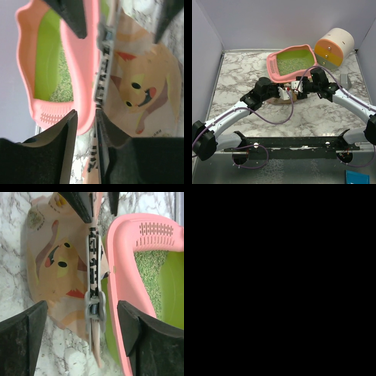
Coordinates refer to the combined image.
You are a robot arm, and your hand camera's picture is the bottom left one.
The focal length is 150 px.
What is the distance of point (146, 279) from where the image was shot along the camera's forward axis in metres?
0.430

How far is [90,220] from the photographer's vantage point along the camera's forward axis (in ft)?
0.444

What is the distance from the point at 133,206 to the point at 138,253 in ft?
0.467

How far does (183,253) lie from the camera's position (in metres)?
0.396

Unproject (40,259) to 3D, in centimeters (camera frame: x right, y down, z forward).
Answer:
(-7.4, -3.5, 21.3)

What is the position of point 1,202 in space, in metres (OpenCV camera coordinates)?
(-0.155, -0.139, 0.253)

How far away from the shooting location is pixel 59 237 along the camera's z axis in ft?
0.625

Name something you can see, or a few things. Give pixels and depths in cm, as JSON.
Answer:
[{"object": "tan pouch", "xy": [56, 268], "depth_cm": 19.1}, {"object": "pink litter box", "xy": [119, 268], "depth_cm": 26.8}]

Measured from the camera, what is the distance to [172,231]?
14.30 inches

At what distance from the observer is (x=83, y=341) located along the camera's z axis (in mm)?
333

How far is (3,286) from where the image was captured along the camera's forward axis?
0.829 feet

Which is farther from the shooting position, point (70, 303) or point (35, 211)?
point (35, 211)

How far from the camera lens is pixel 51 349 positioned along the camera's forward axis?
0.967ft

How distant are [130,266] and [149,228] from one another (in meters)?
0.118

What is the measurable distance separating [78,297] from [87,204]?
100 millimetres

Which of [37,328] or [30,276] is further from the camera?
[30,276]

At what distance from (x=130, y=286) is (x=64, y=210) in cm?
15.5

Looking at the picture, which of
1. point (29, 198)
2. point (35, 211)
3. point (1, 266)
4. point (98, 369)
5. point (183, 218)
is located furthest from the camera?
point (183, 218)
